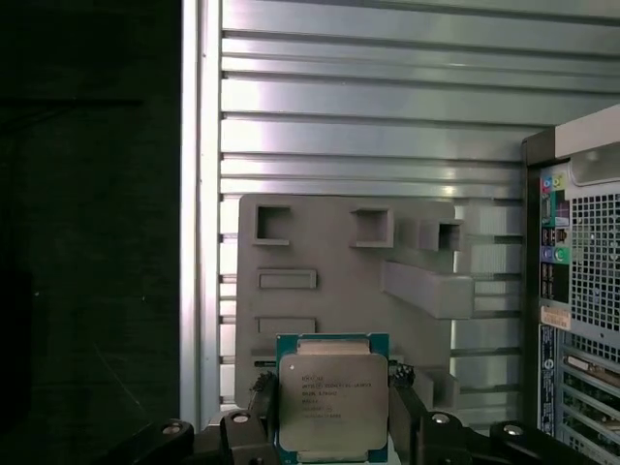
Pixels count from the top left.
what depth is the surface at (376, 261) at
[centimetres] It's about 38.4 centimetres away.
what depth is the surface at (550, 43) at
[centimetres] It's about 40.5 centimetres away.
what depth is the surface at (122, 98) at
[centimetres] It's about 113.2 centimetres away.
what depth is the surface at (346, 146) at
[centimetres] It's about 38.6 centimetres away.
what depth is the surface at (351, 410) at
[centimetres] It's about 14.9 centimetres away.
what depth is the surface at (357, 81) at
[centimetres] It's about 38.6 centimetres away.
